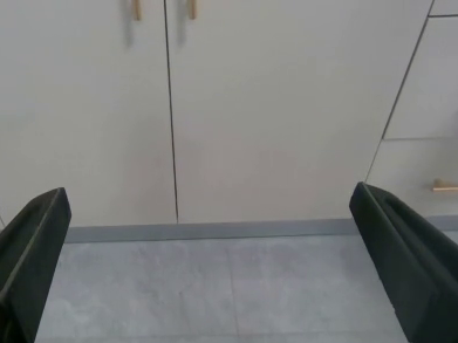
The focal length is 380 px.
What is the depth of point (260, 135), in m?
0.764
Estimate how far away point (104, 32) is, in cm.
61.5
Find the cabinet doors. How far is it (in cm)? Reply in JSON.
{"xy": [175, 105], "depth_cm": 71.3}
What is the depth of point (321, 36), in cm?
62.8
